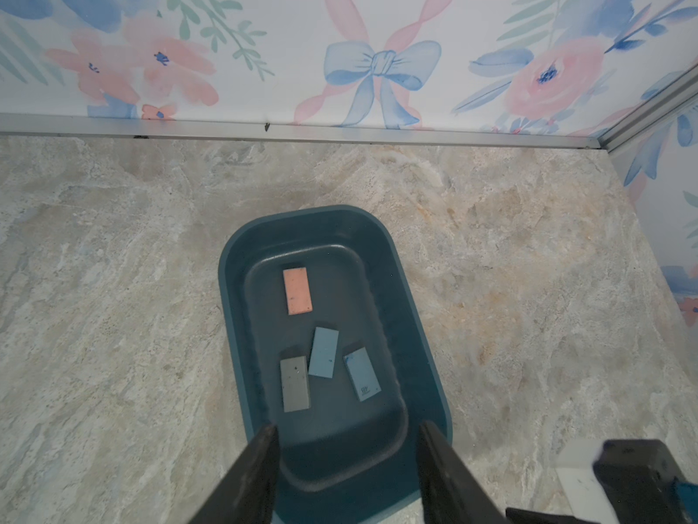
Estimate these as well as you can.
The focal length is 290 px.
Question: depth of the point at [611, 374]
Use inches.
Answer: 15.3

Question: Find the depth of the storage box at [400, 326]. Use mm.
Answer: 294

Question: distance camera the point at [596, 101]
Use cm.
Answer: 48.7

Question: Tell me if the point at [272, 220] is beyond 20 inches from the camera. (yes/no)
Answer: no

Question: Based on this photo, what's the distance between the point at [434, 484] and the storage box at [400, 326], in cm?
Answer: 22.1

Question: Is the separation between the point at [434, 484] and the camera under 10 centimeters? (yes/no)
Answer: yes

